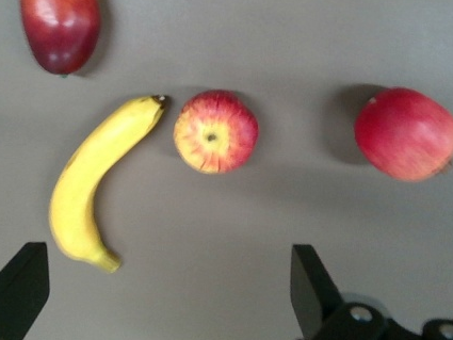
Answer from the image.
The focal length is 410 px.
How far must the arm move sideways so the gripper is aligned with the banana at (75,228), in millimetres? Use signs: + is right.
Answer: -106
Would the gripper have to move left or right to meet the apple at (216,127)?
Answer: right
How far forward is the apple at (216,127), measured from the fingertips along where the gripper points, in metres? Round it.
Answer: 0.18
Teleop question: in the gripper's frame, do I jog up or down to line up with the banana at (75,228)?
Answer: down
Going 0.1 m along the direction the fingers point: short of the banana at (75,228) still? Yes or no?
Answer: Yes.
